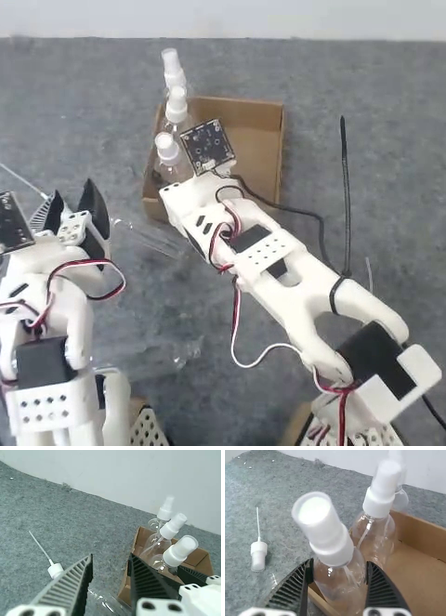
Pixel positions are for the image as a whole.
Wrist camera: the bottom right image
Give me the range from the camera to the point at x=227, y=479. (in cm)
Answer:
41.5
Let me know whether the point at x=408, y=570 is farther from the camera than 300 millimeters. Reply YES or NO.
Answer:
NO
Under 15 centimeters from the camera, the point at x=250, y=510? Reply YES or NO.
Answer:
NO
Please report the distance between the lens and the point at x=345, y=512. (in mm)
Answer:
296
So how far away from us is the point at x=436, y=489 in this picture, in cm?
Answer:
31.3
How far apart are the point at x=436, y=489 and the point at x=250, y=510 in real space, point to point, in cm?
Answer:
37.9
